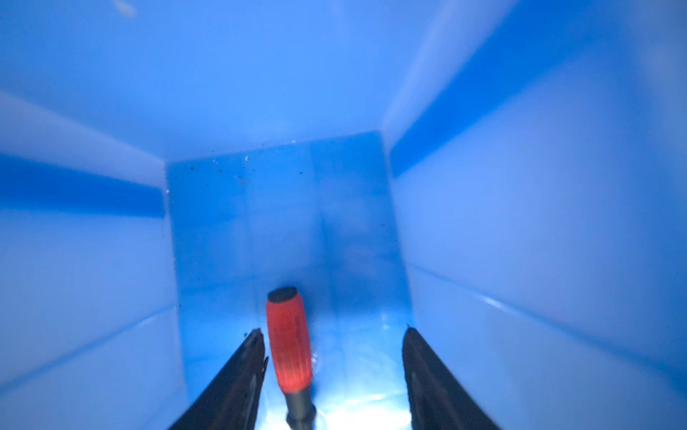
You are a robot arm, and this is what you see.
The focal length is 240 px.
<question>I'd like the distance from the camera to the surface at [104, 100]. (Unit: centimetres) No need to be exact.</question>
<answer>8</answer>
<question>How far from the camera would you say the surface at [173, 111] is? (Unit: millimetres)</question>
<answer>90</answer>
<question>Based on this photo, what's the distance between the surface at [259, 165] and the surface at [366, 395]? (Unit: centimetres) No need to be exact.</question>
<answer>13</answer>
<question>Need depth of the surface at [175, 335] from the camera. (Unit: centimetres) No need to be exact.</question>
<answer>12</answer>
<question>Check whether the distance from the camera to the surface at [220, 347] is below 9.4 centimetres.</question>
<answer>No.</answer>
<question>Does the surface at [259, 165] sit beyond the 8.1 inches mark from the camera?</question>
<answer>No.</answer>
